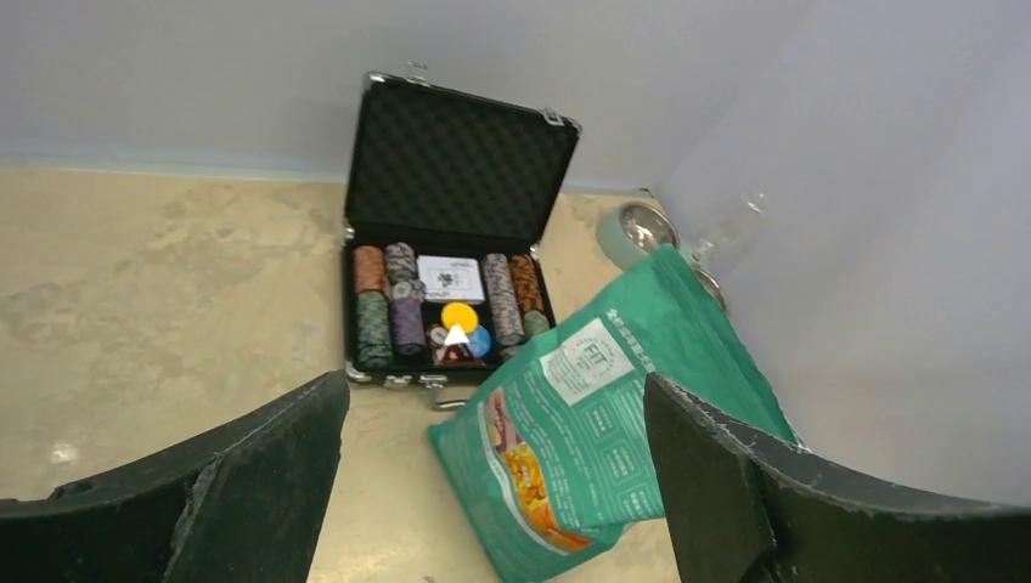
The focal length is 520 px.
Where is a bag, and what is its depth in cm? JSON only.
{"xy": [542, 443], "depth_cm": 48.0}
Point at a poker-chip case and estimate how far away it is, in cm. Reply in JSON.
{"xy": [460, 158], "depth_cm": 70.4}
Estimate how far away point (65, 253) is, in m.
0.57
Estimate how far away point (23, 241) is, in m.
0.56
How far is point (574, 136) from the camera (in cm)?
73.6
